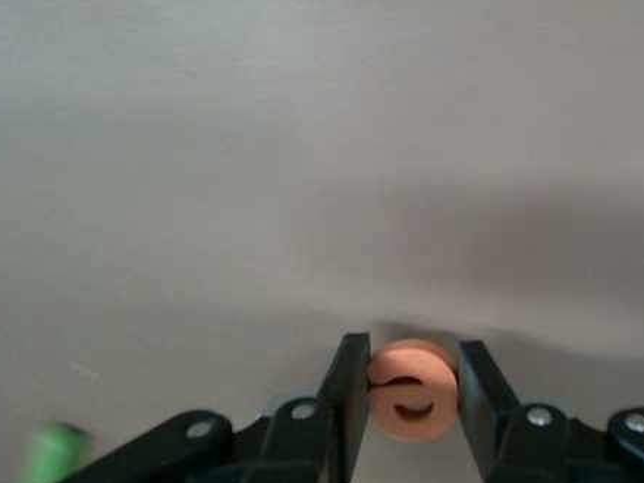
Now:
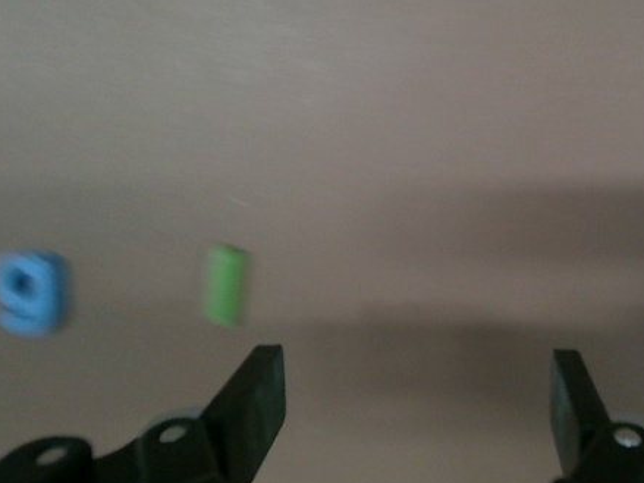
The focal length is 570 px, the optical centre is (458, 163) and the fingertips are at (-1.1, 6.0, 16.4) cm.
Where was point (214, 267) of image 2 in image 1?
[40, 459]
